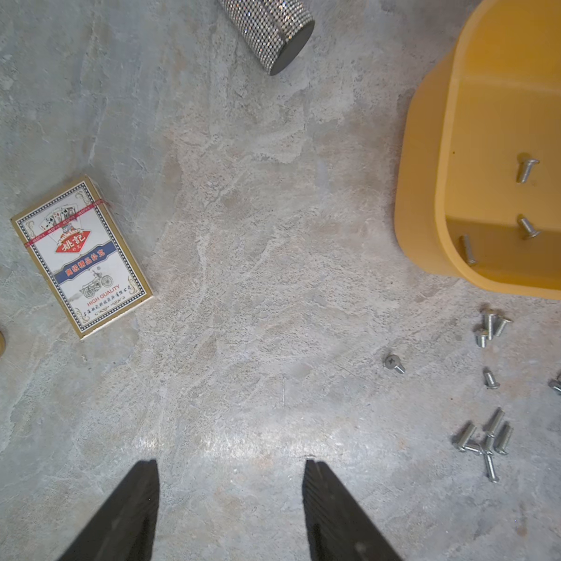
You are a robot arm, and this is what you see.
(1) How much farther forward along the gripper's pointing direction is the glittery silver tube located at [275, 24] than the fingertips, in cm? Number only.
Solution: 17.5
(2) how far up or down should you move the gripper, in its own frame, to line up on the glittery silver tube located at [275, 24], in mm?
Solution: 137 up
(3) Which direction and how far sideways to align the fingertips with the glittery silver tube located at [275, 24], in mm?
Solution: 24 right
